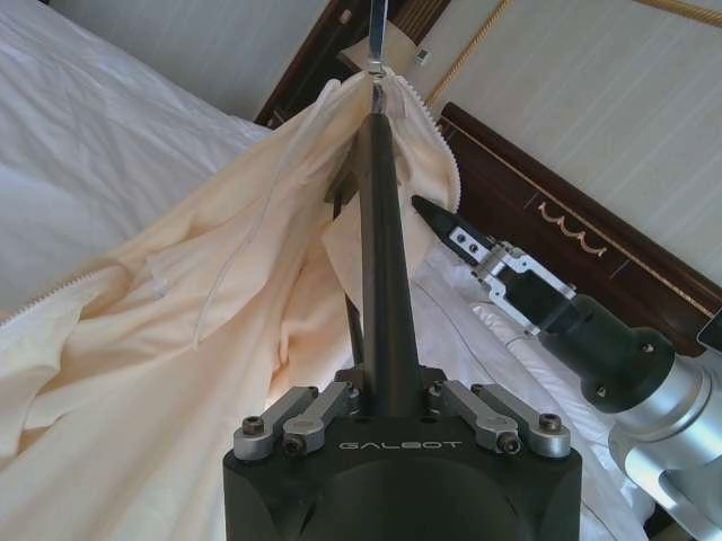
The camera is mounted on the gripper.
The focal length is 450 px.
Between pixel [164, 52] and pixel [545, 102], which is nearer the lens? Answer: pixel [545, 102]
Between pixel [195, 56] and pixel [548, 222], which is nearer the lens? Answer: pixel [548, 222]
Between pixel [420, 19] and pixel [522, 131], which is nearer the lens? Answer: pixel [522, 131]
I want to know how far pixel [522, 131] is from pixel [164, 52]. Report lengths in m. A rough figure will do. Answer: 2.5 meters
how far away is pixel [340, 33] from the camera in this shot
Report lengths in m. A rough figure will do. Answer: 3.5 meters
